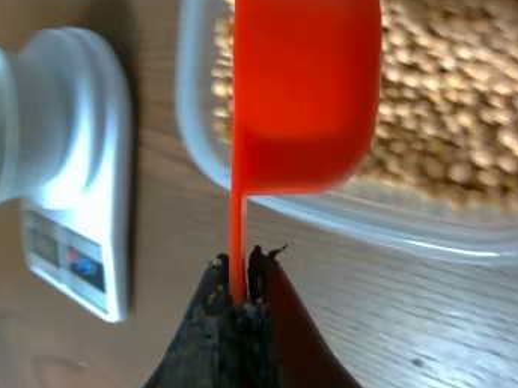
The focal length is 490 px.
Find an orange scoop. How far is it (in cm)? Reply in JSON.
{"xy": [306, 63], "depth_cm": 9.3}
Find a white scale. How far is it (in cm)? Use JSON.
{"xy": [76, 212], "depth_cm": 38.2}
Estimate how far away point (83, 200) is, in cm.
36.9
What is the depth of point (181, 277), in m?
0.328
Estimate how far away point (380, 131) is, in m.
0.175
